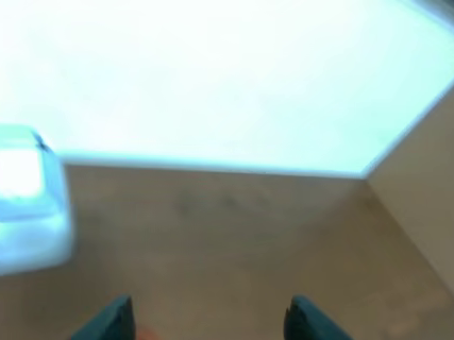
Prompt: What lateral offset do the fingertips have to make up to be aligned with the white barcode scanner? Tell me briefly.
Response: 19 cm to the left, roughly.

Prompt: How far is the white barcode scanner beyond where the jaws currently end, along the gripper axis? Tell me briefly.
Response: The white barcode scanner is 22 cm ahead.

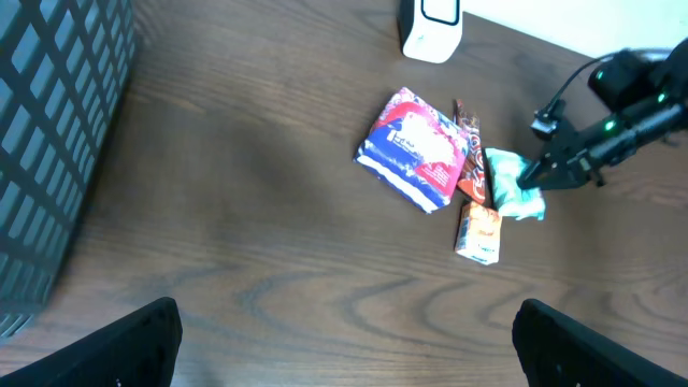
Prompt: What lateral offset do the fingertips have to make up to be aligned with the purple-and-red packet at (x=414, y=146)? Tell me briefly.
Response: 9 cm to the right, roughly.

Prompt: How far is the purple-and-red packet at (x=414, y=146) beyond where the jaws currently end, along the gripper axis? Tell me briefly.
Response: The purple-and-red packet at (x=414, y=146) is 37 cm ahead.

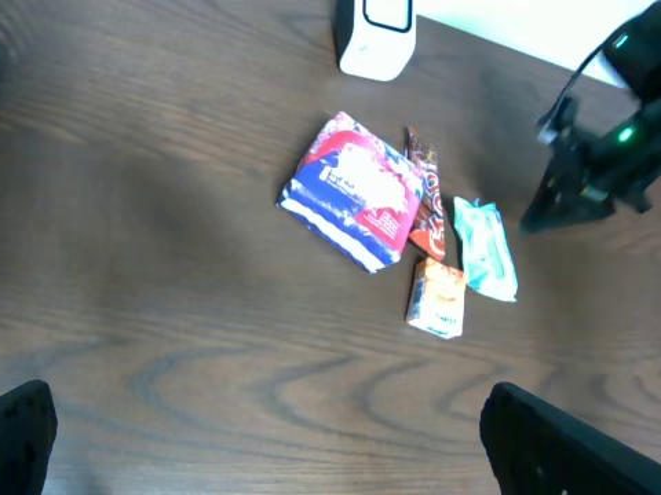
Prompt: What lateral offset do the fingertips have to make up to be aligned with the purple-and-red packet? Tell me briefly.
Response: 9 cm to the right, roughly.

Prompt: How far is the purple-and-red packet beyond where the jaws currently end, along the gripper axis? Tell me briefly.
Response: The purple-and-red packet is 37 cm ahead.

